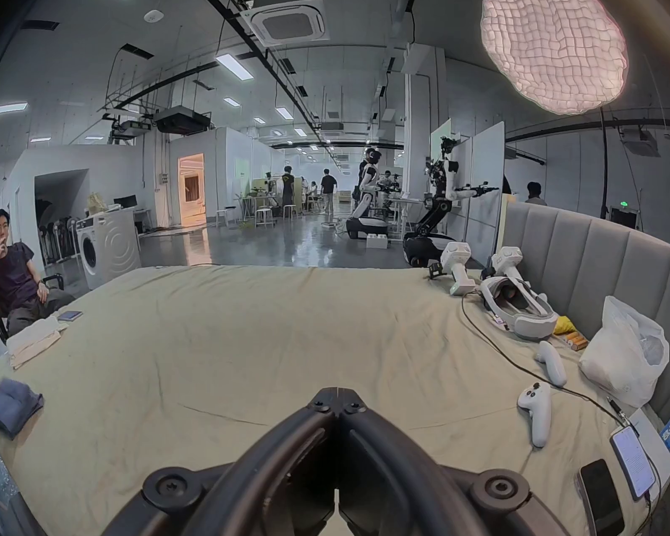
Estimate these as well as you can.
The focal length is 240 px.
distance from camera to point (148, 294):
29.0 inches
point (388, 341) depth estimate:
20.4 inches
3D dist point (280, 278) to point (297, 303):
9.3 inches
